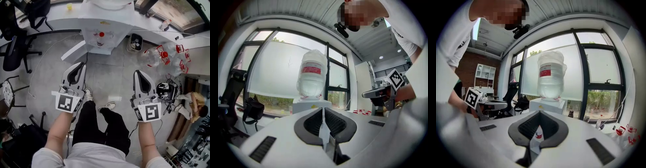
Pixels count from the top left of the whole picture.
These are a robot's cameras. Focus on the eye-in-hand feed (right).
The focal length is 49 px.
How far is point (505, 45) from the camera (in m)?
1.67
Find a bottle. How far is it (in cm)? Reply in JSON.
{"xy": [550, 76], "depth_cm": 38.9}
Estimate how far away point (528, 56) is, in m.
1.58
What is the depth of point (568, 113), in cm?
79.9
